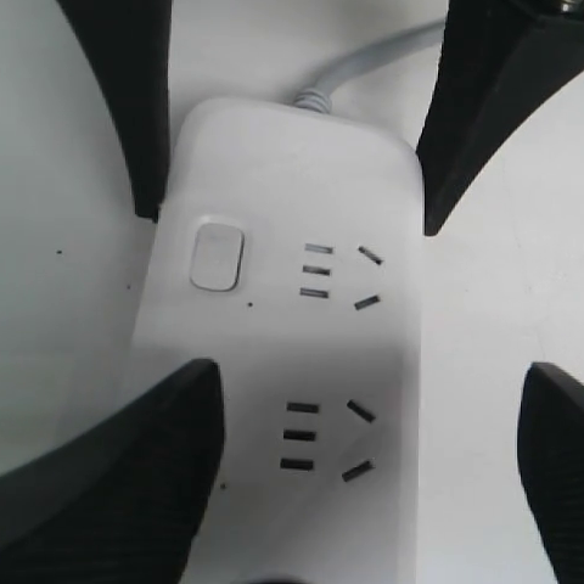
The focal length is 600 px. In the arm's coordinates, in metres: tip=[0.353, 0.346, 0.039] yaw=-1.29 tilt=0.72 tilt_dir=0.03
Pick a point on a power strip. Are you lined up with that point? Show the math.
Power strip: pixel (284, 274)
Spot straight below the gripper: (349, 440)
Gap right in the picture ≈ -0.018 m
Gap up in the picture ≈ 0.039 m
Picture right, in the arm's axes = (cos(yaw), sin(yaw)) = (cos(-1.29), sin(-1.29)) = (0.277, -0.961)
Picture up, in the arm's axes = (-sin(yaw), cos(yaw)) = (0.961, 0.277)
Move = gap right * picture right + gap up * picture up = -0.018 * (0.277, -0.961) + 0.039 * (0.961, 0.277) = (0.032, 0.028) m
Target = tip + move = (0.353, 0.346) + (0.032, 0.028) = (0.385, 0.374) m
Length of the move = sqrt(0.032^2 + 0.028^2) = 0.043 m
Lined up (within 0.02 m)? 0.043 >= 0.02, so no
